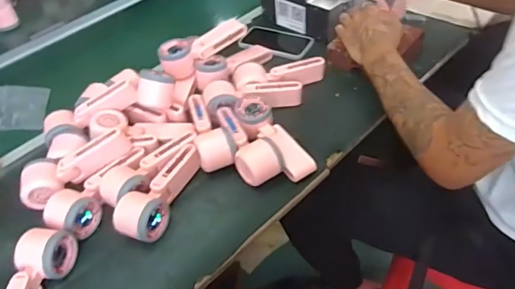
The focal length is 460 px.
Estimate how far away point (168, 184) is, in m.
0.645
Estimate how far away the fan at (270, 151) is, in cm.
70.2
